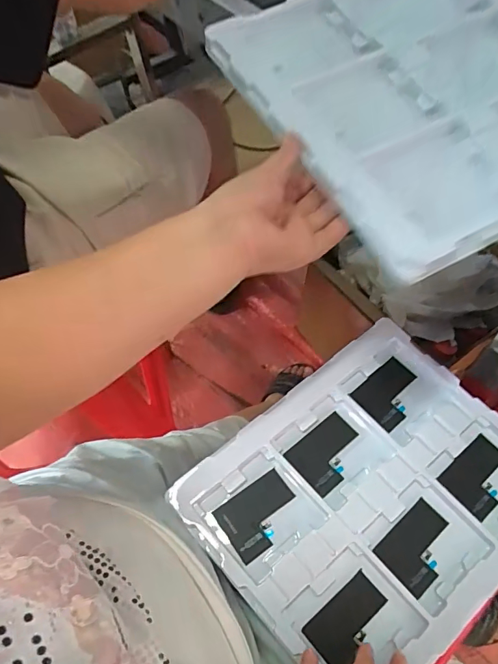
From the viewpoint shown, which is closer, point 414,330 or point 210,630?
point 210,630

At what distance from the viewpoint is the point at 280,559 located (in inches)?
15.49

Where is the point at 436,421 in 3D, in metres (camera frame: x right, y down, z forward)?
(0.204, 0.099, 0.457)

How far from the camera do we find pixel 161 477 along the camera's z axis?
0.487 meters

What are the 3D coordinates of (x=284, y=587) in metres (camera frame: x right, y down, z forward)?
(0.032, 0.235, 0.377)

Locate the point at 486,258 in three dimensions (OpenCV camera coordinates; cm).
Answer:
(41.0, -12.0, 75.8)

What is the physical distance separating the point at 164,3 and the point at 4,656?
24.71 inches

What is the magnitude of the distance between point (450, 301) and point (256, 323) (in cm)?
50.3

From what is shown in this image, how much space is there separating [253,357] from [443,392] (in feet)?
2.288

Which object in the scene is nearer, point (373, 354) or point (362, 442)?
point (362, 442)

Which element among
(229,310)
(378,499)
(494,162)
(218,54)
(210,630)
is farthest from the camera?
(229,310)

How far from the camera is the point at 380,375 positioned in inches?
19.50

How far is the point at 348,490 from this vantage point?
0.425 metres

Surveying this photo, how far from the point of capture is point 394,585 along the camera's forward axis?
14.64 inches

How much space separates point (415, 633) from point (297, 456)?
0.650 feet

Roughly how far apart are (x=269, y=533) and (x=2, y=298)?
0.290 m

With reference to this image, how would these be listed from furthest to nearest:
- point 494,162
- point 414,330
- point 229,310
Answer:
point 229,310 → point 414,330 → point 494,162

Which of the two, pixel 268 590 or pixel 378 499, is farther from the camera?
pixel 378 499

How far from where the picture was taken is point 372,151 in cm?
37.1

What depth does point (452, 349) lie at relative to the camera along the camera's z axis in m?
0.798

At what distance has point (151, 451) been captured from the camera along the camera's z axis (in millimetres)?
525

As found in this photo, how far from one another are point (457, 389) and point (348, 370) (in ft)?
0.400

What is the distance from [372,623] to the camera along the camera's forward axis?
0.359 metres
